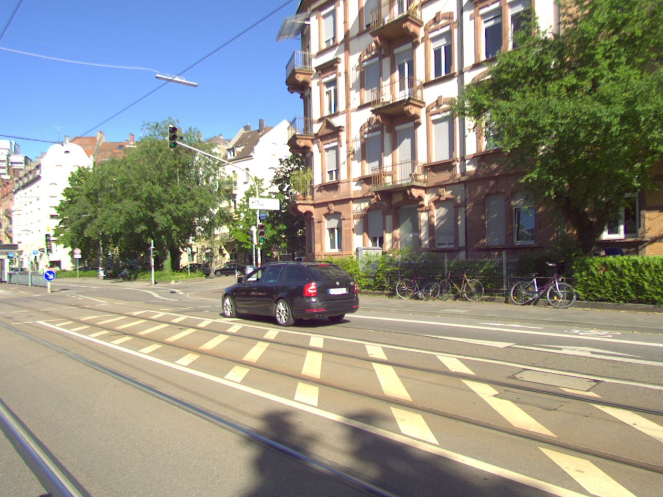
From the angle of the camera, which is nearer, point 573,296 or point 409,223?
point 573,296

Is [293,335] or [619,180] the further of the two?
[619,180]

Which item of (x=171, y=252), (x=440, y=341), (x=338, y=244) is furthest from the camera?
(x=171, y=252)

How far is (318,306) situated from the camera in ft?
31.9

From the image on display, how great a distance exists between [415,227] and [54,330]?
1533 centimetres

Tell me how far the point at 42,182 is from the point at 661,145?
269 ft

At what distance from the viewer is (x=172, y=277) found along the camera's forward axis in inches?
1830

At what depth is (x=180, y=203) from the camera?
38.7m

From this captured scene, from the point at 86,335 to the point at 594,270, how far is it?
1256 centimetres

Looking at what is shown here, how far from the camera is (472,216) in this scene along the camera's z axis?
19804 millimetres

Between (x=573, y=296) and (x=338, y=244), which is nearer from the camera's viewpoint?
(x=573, y=296)

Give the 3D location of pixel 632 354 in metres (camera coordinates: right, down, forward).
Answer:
(4.45, 1.52, 7.03)

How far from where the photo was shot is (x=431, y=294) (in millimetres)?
15553

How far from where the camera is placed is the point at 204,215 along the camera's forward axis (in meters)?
38.9

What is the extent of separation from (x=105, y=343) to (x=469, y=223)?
14.8 m

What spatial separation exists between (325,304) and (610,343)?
16.7 ft

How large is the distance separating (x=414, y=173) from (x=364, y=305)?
13.5m

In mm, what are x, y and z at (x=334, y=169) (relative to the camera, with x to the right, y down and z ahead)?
(145, -4174, 26070)

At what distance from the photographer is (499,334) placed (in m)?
9.31

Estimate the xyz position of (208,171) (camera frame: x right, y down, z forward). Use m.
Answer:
(-11.21, -6.84, 43.41)

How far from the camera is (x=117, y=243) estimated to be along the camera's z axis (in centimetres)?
4383

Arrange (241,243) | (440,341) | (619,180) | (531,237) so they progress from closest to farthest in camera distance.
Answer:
(440,341)
(619,180)
(531,237)
(241,243)

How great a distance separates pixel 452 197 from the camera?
67.8ft
